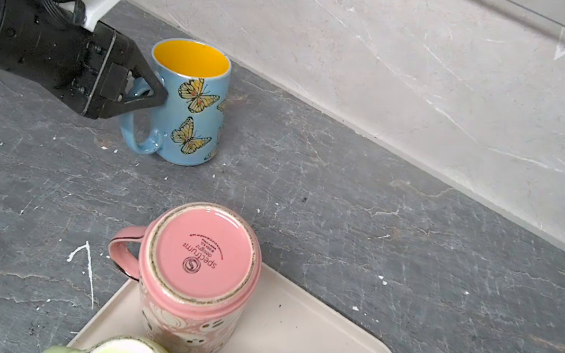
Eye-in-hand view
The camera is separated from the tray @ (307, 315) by 36.1cm.
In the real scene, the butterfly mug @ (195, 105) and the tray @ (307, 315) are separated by 23.8cm, point to point.
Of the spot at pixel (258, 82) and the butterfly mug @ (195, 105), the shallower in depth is the butterfly mug @ (195, 105).
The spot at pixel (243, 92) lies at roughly 56.9cm from the camera.
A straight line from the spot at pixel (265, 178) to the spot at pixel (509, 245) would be 34.9cm long.
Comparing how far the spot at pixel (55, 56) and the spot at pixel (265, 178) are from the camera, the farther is the spot at pixel (265, 178).
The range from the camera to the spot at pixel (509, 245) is 48.8cm.
